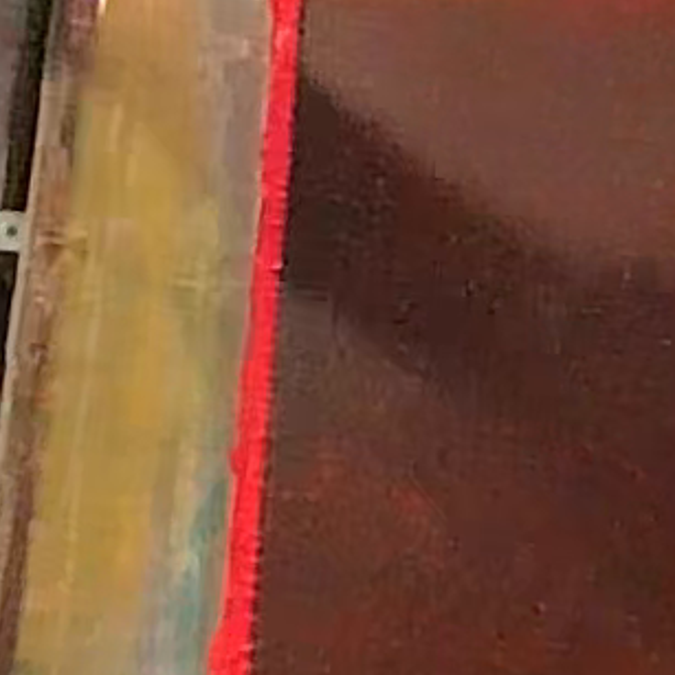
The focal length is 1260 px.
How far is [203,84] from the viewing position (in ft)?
1.652

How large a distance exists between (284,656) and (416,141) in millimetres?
232

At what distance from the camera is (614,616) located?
0.548m

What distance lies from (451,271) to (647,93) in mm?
120

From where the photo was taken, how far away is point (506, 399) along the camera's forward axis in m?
0.570

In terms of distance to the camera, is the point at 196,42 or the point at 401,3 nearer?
the point at 196,42

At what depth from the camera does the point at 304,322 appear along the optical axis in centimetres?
55.6

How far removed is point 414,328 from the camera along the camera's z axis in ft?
1.869

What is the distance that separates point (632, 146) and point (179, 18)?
219mm

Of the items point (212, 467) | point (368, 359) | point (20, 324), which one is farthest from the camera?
point (368, 359)

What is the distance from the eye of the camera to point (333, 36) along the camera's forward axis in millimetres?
570

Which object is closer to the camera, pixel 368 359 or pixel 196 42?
pixel 196 42

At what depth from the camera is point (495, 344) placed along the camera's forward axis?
1.883 feet

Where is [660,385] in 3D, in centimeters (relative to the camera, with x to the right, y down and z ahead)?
(14.1, 2.0, 57.4)

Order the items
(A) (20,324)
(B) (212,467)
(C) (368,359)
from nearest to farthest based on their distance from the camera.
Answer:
(A) (20,324) → (B) (212,467) → (C) (368,359)

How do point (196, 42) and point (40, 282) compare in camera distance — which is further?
point (196, 42)

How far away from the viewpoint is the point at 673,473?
56.4cm

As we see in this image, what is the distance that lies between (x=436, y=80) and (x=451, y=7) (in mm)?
34

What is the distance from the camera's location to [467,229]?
578 millimetres

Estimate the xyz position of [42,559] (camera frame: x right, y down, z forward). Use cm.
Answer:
(-10.1, 7.6, 43.5)

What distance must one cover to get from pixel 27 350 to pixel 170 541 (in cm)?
9.2

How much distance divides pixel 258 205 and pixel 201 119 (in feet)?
0.152

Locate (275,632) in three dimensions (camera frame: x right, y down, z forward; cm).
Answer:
(-2.5, 11.8, 52.1)
